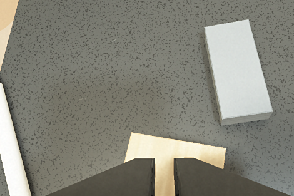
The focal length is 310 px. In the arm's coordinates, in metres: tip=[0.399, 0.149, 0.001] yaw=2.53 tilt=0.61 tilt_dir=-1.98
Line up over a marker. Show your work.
Marker: pixel (7, 140)
Going straight down, the gripper lands at: (174, 174)
Offset right in the image ≈ -0.116 m
Offset up in the image ≈ 0.028 m
Image right, in the arm's axes = (cos(yaw), sin(yaw)) = (cos(2.53), sin(2.53)) = (-0.819, 0.574)
Image up, in the arm's axes = (-sin(yaw), cos(yaw)) = (-0.574, -0.819)
Move = offset right × image right + offset up × image up = -0.116 × (-0.819, 0.574) + 0.028 × (-0.574, -0.819) = (0.079, -0.090) m
Target = tip + move = (0.399, 0.149) + (0.079, -0.090) = (0.478, 0.059) m
Length of the move = √(0.079² + (-0.090)²) = 0.120 m
Lined up before the move (within 0.02 m)? 0.120 ≥ 0.02, so no
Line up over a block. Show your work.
Block: pixel (236, 73)
Going straight down, the gripper lands at: (174, 174)
Offset right in the image ≈ 0.038 m
Offset up in the image ≈ 0.063 m
Image right, in the arm's axes = (cos(yaw), sin(yaw)) = (cos(2.53), sin(2.53)) = (-0.819, 0.574)
Image up, in the arm's axes = (-sin(yaw), cos(yaw)) = (-0.574, -0.819)
Move = offset right × image right + offset up × image up = 0.038 × (-0.819, 0.574) + 0.063 × (-0.574, -0.819) = (-0.067, -0.030) m
Target = tip + move = (0.399, 0.149) + (-0.067, -0.030) = (0.332, 0.119) m
Length of the move = √((-0.067)² + (-0.030)²) = 0.073 m
Lined up before the move (within 0.02 m)? 0.073 ≥ 0.02, so no
